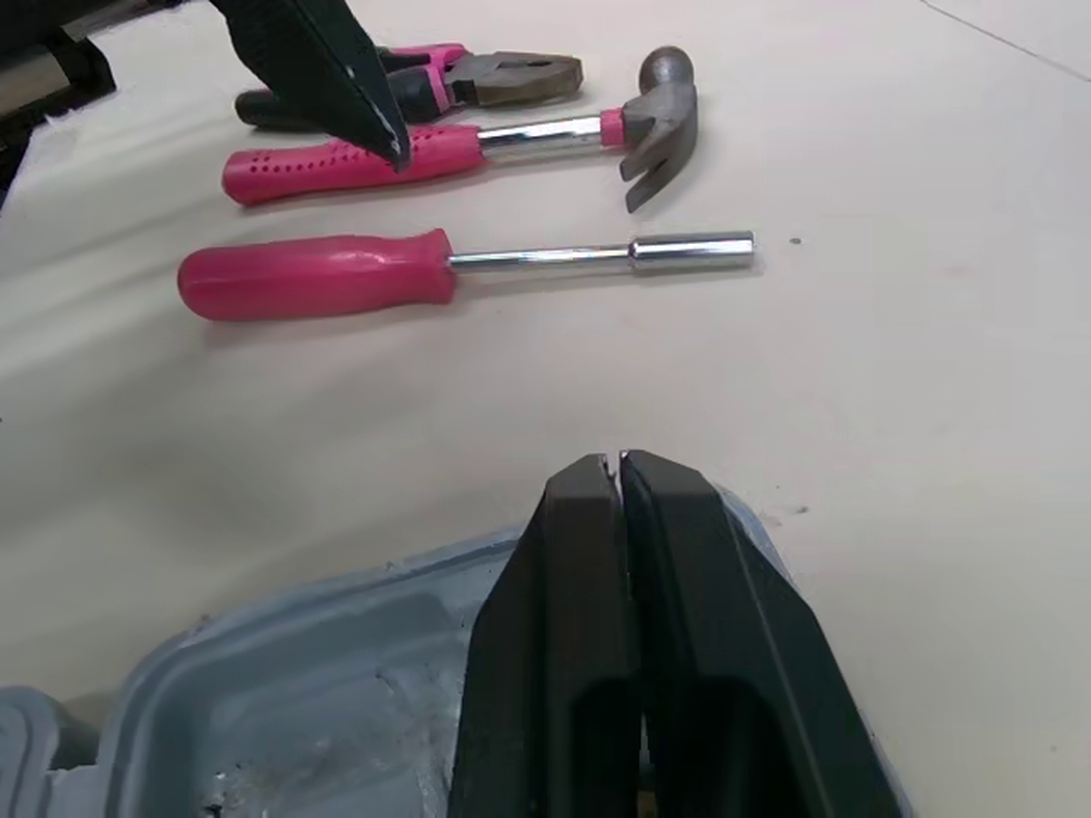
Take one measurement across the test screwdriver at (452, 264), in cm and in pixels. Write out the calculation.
Physical span ~ 18.5 cm
Edges: (180, 289), (752, 237)
Span in pixels = sqrt((752 - 180)**2 + (289 - 237)**2) = 574 px
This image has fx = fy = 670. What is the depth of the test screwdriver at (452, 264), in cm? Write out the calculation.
Distance from the camera = focal length * physical span / span in pixels = 670 * 18.5 / 574 = 21.6 cm
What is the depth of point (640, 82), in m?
0.267
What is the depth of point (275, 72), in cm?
13.8
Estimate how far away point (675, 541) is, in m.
0.069
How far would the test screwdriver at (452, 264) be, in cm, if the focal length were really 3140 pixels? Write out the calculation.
Distance from the camera = focal length * physical span / span in pixels = 3140 * 18.5 / 574 = 101.2 cm
